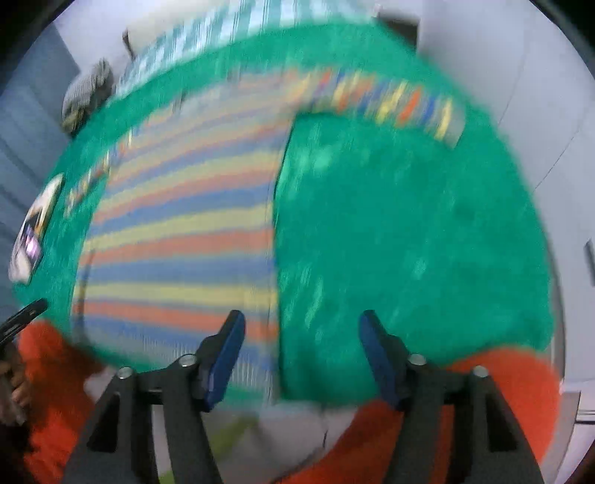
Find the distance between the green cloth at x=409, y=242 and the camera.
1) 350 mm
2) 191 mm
2
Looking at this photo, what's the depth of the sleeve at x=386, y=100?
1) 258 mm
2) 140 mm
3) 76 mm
1
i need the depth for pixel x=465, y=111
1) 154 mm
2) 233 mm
2
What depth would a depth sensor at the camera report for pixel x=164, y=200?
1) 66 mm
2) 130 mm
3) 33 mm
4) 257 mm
4
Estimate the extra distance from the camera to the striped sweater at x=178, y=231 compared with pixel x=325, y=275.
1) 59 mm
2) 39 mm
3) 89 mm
2
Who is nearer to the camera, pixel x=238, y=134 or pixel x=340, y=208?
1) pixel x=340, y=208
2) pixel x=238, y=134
1
